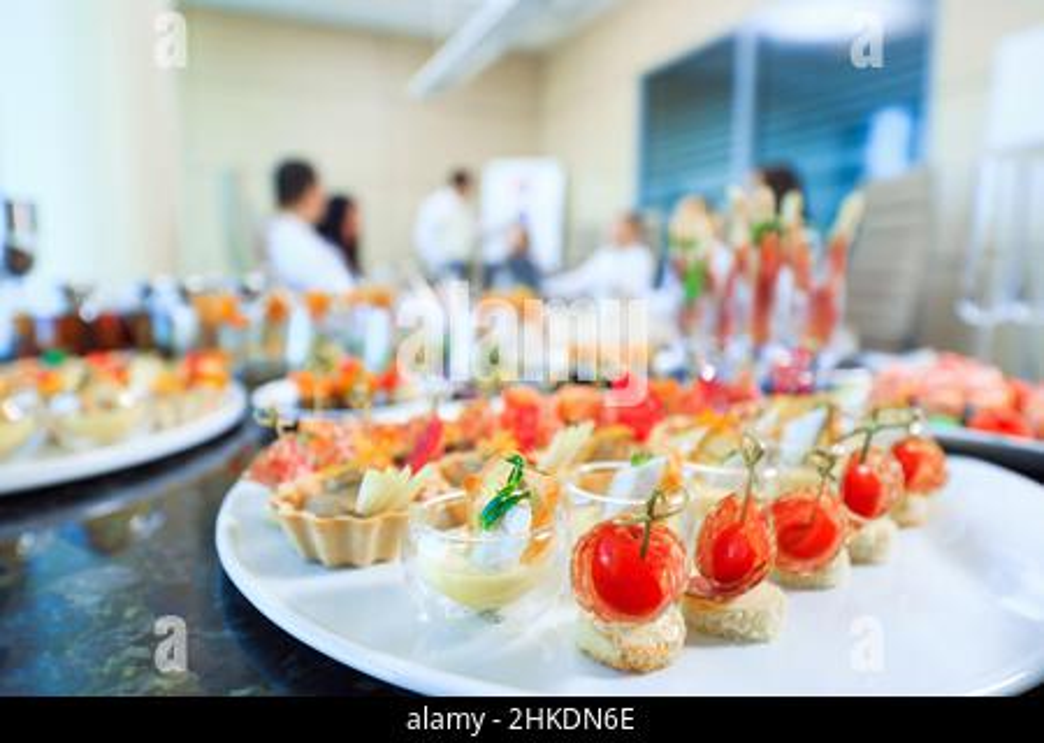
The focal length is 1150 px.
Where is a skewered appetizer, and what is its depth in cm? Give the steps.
Pixel: (736, 567)
Opposite edges: (731, 639), (745, 437)
Size in the image = √((745 - 731)² + (639 - 437)²) = 202 px
Physical size ≈ 7.2 cm
Depth = focal length · physical size / size in the image = 1150 · 7.2 / 202 = 41.0 cm
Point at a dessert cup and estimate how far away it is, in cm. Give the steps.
Pixel: (479, 565)
Opposite edges: (407, 546), (562, 583)
Size in the image = √((562 - 407)² + (583 - 546)²) = 159 px
Physical size ≈ 5.7 cm
Depth = focal length · physical size / size in the image = 1150 · 5.7 / 159 = 41.2 cm
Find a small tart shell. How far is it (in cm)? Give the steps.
Pixel: (339, 535)
Opposite edges: (277, 521), (400, 546)
Size in the image = √((400 - 277)² + (546 - 521)²) = 126 px
Physical size ≈ 5.1 cm
Depth = focal length · physical size / size in the image = 1150 · 5.1 / 126 = 46.5 cm
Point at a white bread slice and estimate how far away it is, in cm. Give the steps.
Pixel: (632, 641)
Opposite edges: (576, 641), (683, 641)
Size in the image = 683 - 576 = 107 px
Physical size ≈ 3.6 cm
Depth = focal length · physical size / size in the image = 1150 · 3.6 / 107 = 38.7 cm
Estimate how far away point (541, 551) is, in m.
0.410
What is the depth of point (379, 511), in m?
0.467
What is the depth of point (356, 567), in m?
0.463
